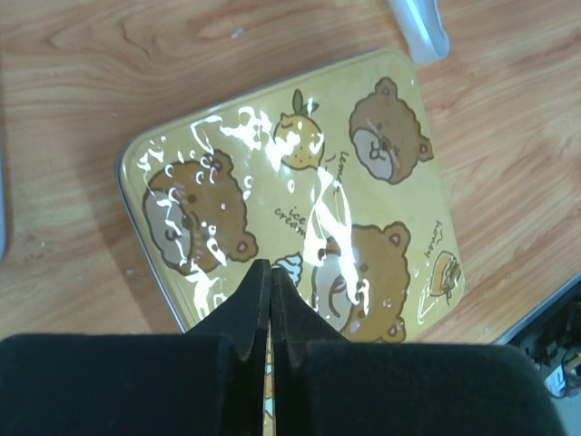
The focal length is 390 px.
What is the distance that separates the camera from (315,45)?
11.15 inches

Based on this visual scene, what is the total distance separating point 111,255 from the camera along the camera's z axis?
23.4 cm

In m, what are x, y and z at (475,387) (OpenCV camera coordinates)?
(0.015, 0.014, 0.032)

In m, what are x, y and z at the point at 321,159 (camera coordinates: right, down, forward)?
(0.017, -0.032, 0.220)

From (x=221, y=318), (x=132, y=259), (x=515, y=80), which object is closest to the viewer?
(x=221, y=318)

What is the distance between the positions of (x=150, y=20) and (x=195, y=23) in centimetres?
2.8

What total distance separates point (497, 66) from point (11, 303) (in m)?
0.43

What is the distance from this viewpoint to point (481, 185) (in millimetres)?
382

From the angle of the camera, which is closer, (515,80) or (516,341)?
(515,80)

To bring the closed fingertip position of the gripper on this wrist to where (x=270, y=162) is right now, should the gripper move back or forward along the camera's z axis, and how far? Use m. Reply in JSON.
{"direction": "forward", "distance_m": 0.058}

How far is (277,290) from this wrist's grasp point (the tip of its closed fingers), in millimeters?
39

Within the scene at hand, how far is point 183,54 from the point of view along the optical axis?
0.24 metres

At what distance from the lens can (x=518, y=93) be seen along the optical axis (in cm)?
39.4

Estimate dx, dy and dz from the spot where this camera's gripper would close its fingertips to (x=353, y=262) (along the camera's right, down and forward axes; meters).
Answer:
(0.046, 0.007, 0.088)

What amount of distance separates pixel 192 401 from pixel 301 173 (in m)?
0.19

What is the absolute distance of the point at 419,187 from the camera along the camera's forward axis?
0.25 m

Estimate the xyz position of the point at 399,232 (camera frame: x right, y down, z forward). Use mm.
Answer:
(68, 9, 248)

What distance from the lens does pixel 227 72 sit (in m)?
0.26

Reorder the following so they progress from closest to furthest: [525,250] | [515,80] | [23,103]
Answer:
[23,103], [515,80], [525,250]

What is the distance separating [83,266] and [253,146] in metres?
0.13

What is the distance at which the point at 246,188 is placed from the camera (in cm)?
20.4

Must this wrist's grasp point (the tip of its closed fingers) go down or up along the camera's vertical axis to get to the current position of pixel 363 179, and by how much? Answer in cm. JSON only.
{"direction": "up", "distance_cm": 4.3}

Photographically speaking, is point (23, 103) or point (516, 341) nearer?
point (23, 103)

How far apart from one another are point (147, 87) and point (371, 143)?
139 mm

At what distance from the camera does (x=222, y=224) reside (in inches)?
7.93

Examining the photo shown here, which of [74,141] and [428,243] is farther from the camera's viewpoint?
[428,243]

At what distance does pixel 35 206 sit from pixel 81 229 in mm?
27
